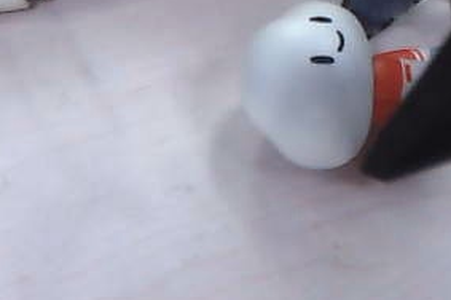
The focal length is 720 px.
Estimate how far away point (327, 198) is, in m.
0.213
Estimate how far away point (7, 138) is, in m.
0.232
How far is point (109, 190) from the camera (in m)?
0.217
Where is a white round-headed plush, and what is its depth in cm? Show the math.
Position in the image: (306, 96)
Edge pixels: (308, 2), (308, 166)
Span in the image = 166 - 2 = 164 px
True span ≈ 4.9 cm
Distance from the camera = focal length × true span / span in the image = 720 × 4.9 / 164 = 21.5 cm
